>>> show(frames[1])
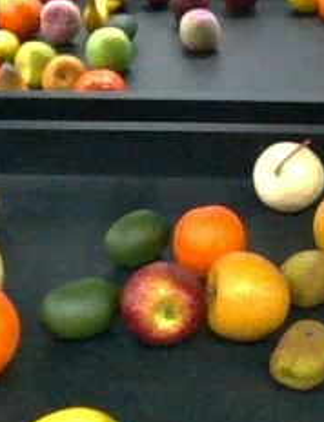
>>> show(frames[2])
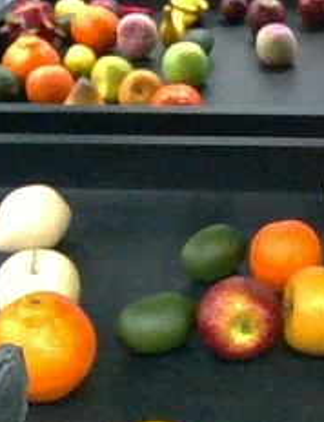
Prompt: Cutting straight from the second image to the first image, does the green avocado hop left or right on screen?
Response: left

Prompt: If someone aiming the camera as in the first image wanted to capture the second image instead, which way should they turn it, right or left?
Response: left

